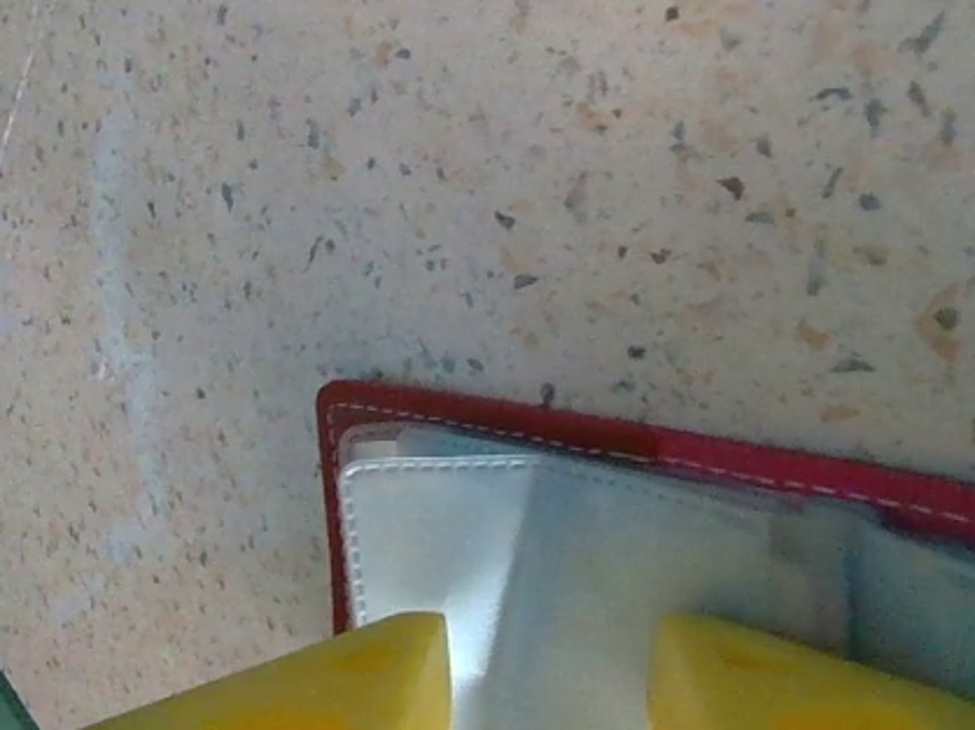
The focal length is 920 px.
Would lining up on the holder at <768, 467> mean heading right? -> Yes
